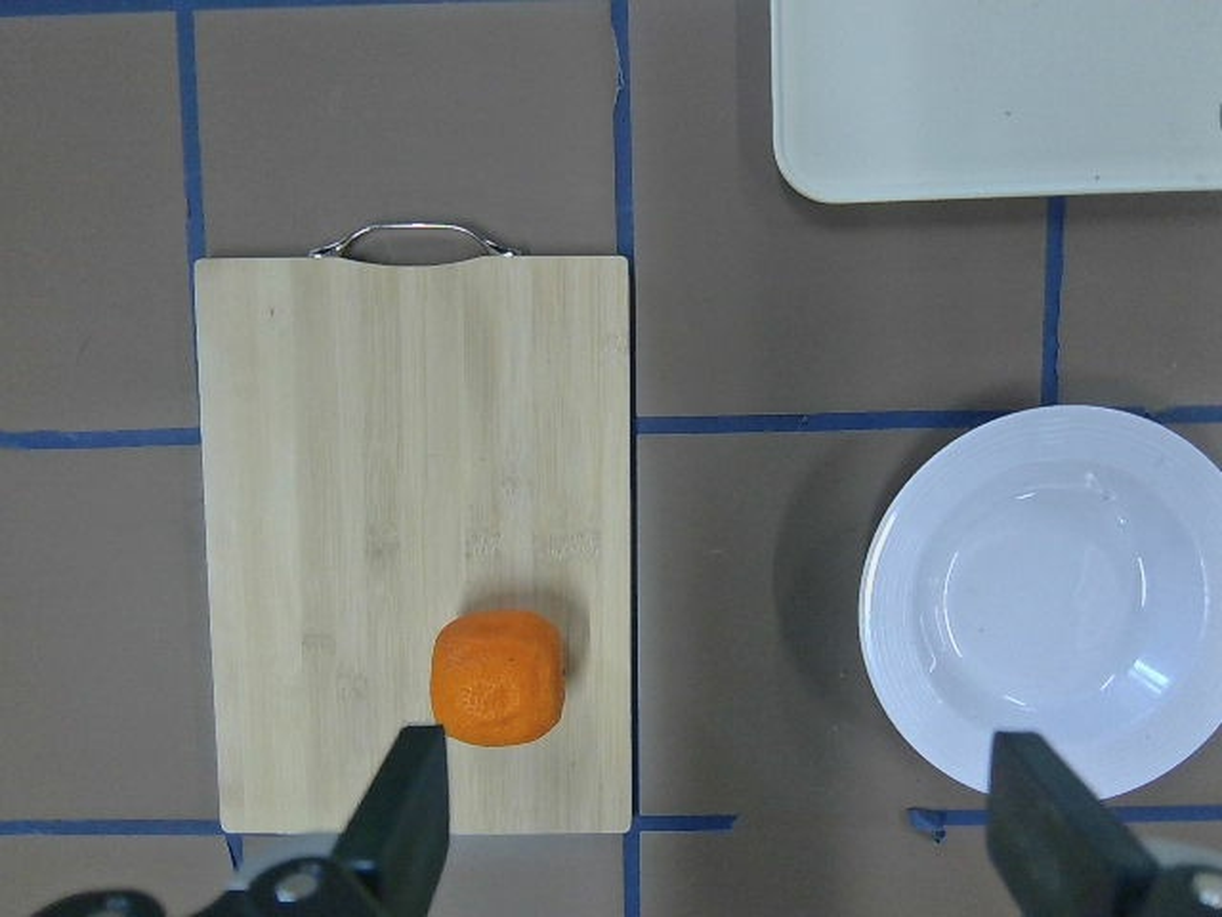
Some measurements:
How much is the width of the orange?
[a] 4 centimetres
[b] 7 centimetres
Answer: b
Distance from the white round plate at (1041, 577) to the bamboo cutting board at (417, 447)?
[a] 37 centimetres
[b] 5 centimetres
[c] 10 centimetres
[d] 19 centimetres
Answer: a
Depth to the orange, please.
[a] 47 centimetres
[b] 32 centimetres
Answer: a
